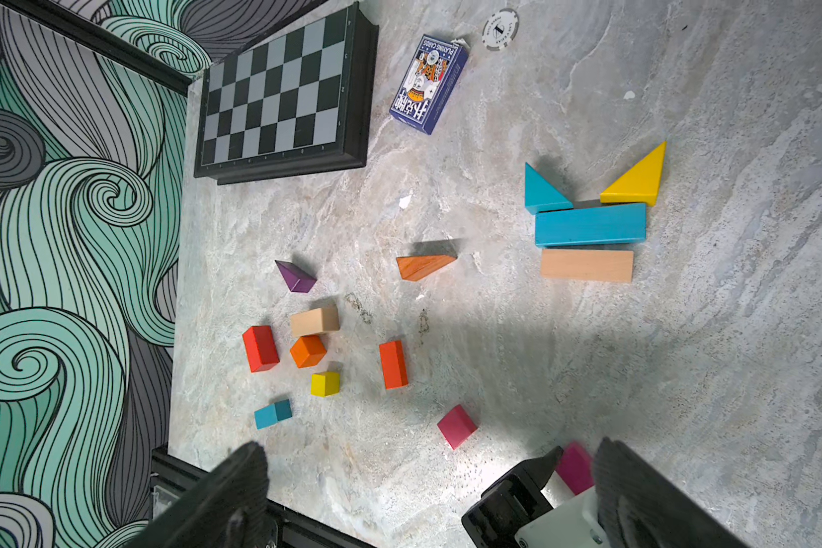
Relative to the jaws and in their own frame, the teal wedge at column 542, row 187 is 10.3 centimetres to the right, 3.3 centimetres up and 25.2 centimetres forward.
The distance from the camera to the pink cube comes out to 34.5 centimetres.
Relative to my fingers, the poker chip is on my right.
In this image, the depth of the yellow wedge at column 635, row 182 is roughly 28.0 centimetres.
In this image, the purple wedge at column 295, row 277 sits on the gripper's left.
Measured at the fingertips, my distance to the orange wedge at column 423, row 265 is 27.5 centimetres.
Measured from the fingertips in the gripper frame, the teal cuboid at column 590, row 225 lies 14.3 centimetres to the right, 0.6 centimetres up and 23.1 centimetres forward.
